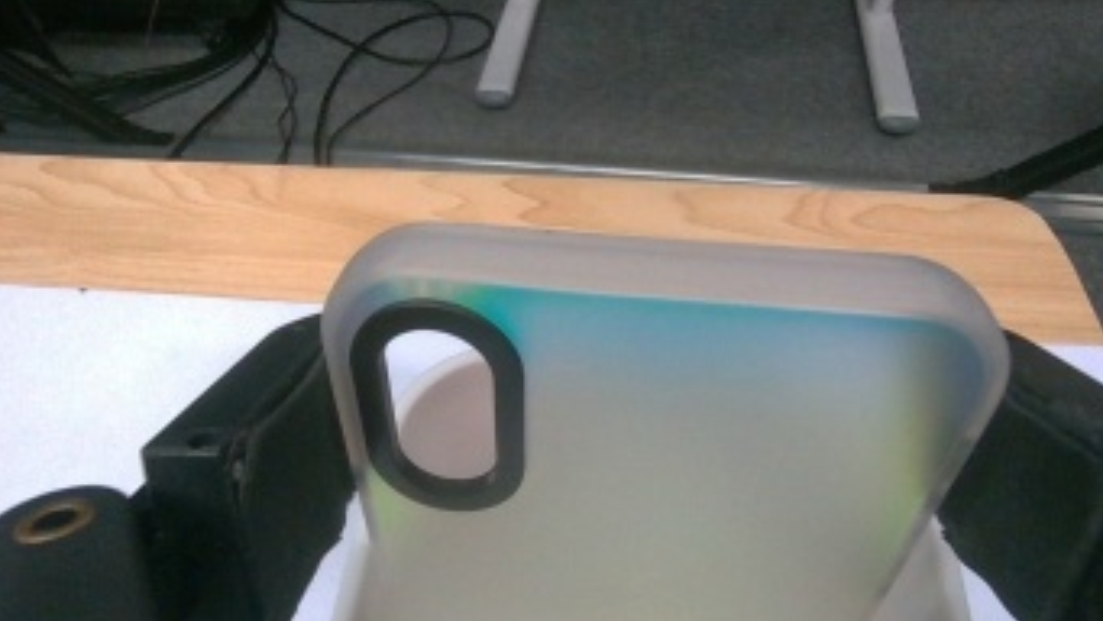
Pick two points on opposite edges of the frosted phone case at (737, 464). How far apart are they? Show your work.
Physical size ≈ 6.5 cm
Edge pixels: (354, 464), (959, 464)
Size in pixels = 959 − 354 = 605 px
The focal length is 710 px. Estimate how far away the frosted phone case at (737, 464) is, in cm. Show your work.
Distance = focal length × physical size / size in pixels = 710 × 6.5 / 605 = 7.6 cm
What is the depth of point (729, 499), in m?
0.078
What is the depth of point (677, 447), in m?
0.075
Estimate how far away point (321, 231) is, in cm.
31.8
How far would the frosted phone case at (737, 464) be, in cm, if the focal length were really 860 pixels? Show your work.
Distance = focal length × physical size / size in pixels = 860 × 6.5 / 605 = 9.2 cm
